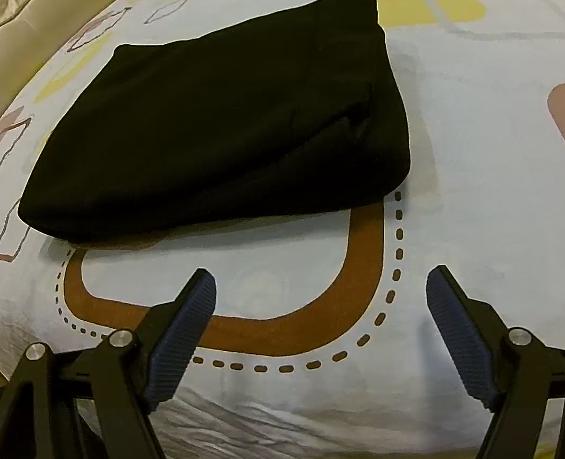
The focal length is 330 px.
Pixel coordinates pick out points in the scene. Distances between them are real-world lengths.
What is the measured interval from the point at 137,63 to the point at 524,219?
0.34 m

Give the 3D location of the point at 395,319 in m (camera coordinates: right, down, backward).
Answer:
(0.049, 0.042, -0.138)

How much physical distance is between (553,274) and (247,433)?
0.16m

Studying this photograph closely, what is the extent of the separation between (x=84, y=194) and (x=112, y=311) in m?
0.08

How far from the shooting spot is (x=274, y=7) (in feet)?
1.23

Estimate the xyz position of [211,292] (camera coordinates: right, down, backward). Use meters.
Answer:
(-0.028, 0.025, -0.126)

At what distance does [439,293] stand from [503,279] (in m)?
0.05

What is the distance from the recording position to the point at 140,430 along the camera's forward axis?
0.05 meters

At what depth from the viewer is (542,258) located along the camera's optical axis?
4.82 inches

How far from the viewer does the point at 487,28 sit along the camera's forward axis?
0.723 ft

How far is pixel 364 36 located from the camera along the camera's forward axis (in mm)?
179

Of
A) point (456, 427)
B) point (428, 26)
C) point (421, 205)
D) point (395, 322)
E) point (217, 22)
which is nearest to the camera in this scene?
point (456, 427)

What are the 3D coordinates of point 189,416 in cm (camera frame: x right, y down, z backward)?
(-5.0, 9.8, -14.6)

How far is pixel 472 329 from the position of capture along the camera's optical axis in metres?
0.08

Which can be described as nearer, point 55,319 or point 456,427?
point 456,427

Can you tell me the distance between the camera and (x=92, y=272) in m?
0.22

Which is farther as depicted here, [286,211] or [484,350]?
[286,211]

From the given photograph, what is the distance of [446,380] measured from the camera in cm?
11.6

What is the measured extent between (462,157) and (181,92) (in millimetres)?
195

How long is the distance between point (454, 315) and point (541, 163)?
5.03 inches

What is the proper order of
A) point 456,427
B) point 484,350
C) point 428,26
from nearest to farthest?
point 484,350, point 456,427, point 428,26

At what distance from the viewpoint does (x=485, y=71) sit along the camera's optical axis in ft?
0.64

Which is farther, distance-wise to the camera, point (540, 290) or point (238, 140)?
point (238, 140)
